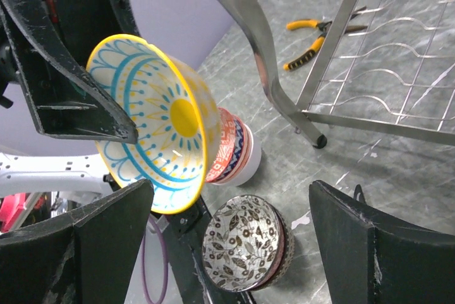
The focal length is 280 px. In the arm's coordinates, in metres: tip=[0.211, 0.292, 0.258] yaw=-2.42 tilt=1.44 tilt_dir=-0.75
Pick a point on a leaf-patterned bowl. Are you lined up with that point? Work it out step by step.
Leaf-patterned bowl: at (244, 237)
Where the gripper would land if it went straight down: (369, 252)
Offset right in the picture ~ -0.150 m
Offset up in the picture ~ 0.032 m
Picture right, in the arm's axes = (cos(yaw), sin(yaw)) = (cos(-2.42), sin(-2.42)) = (-0.751, -0.661)
Picture up, in the arm's axes = (-sin(yaw), cos(yaw)) = (0.661, -0.751)
Move = offset right * picture right + offset up * picture up = -0.150 * (-0.751, -0.661) + 0.032 * (0.661, -0.751) = (0.134, 0.075) m
New position = tip + move = (0.211, 0.292) + (0.134, 0.075) = (0.345, 0.367) m
Distance to move = sqrt(0.134**2 + 0.075**2) = 0.154 m
Lined up (within 0.02 m)? 0.154 >= 0.02, so no
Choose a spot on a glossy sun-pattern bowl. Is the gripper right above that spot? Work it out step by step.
Glossy sun-pattern bowl: at (158, 90)
Where the gripper would land if it went straight down: (369, 252)
Offset right in the picture ~ -0.060 m
Offset up in the picture ~ 0.090 m
Picture right, in the arm's axes = (cos(yaw), sin(yaw)) = (cos(-2.42), sin(-2.42)) = (-0.751, -0.661)
Picture up, in the arm's axes = (-sin(yaw), cos(yaw)) = (0.661, -0.751)
Move = offset right * picture right + offset up * picture up = -0.060 * (-0.751, -0.661) + 0.090 * (0.661, -0.751) = (0.105, -0.028) m
New position = tip + move = (0.211, 0.292) + (0.105, -0.028) = (0.316, 0.264) m
Distance to move = sqrt(0.105**2 + (-0.028)**2) = 0.109 m
Lined up (within 0.02 m)? 0.109 >= 0.02, so no
